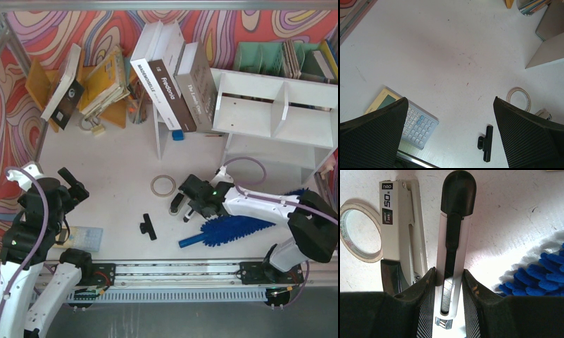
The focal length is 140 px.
From the lens, the table at (448, 105) is about 0.383 meters away.
The z-distance from the camera to the point at (405, 72) is 0.360 meters.
Seen from the camera, the point at (370, 35) lies at a depth of 0.346 meters.
